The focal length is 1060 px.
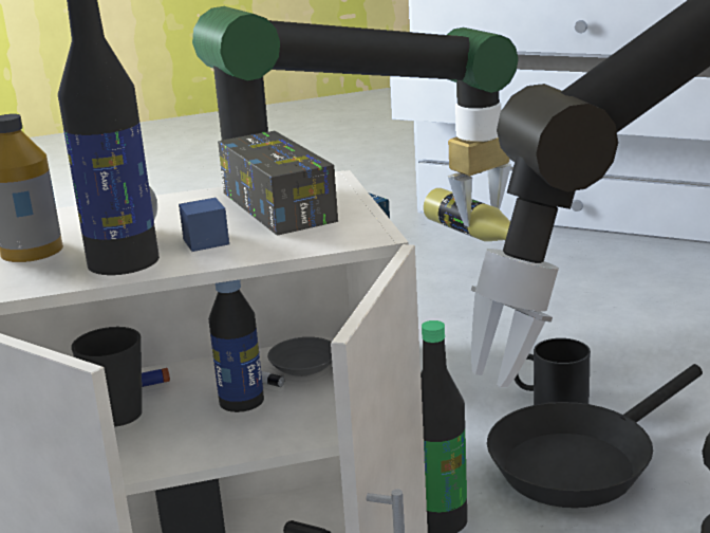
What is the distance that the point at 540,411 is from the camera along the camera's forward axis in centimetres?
165.0

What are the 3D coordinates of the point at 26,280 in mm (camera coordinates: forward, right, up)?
(1100, -340, -15)

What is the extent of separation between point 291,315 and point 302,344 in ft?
0.15

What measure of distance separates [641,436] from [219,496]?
24.67 inches

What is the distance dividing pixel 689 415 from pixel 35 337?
3.307ft

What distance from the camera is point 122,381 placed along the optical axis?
124.9cm

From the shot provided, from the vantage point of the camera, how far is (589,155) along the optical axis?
3.518 feet

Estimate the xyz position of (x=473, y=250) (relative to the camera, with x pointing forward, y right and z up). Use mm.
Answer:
(2380, 268, 37)

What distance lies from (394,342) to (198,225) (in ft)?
0.82

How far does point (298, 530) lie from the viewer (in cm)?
141.6

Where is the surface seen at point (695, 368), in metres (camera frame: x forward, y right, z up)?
(1.670, 0.541, -0.162)

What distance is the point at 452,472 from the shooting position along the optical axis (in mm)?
1401

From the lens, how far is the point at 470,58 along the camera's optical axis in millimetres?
1604

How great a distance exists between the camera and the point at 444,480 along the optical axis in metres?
1.40

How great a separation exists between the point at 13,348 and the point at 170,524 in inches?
21.18

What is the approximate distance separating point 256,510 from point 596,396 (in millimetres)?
614

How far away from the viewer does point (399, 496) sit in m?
1.00

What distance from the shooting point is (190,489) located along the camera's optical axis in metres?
1.41
